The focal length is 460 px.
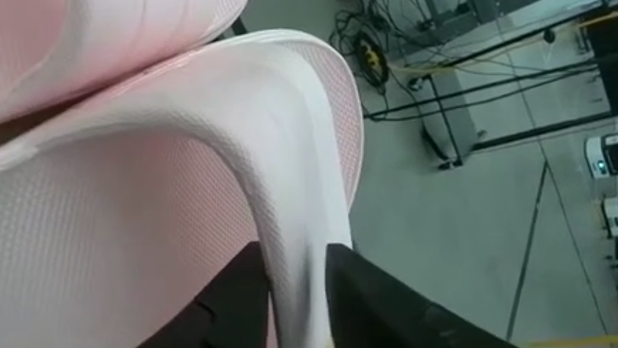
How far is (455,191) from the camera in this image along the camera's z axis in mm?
2645

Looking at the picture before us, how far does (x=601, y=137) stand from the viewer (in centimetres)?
422.7

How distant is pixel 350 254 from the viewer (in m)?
0.099

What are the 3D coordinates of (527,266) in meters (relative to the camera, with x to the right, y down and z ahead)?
(1.445, 0.618, 3.189)

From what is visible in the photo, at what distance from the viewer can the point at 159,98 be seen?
9.7 centimetres

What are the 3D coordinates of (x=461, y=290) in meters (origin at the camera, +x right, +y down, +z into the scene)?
(0.767, 0.595, 2.408)

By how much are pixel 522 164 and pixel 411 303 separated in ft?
13.091

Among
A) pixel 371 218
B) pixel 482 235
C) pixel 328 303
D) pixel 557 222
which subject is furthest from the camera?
pixel 557 222

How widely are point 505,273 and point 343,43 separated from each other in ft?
5.857

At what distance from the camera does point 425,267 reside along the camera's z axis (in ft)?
7.150

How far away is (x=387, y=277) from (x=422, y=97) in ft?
8.517

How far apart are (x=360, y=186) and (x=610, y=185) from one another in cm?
343.6

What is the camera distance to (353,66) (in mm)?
2130

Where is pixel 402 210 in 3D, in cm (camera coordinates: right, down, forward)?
(42.0, 17.0, 214.0)

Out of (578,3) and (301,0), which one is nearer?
(301,0)

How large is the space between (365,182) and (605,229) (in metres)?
3.629

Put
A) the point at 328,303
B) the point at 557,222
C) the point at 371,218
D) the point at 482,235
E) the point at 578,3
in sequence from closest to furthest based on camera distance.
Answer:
the point at 328,303 < the point at 371,218 < the point at 578,3 < the point at 482,235 < the point at 557,222

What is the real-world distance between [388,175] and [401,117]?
38.3 centimetres

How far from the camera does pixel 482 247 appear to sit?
8.993 ft

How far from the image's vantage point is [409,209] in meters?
2.201

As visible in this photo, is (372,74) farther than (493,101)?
No

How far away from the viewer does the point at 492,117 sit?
10.093 ft
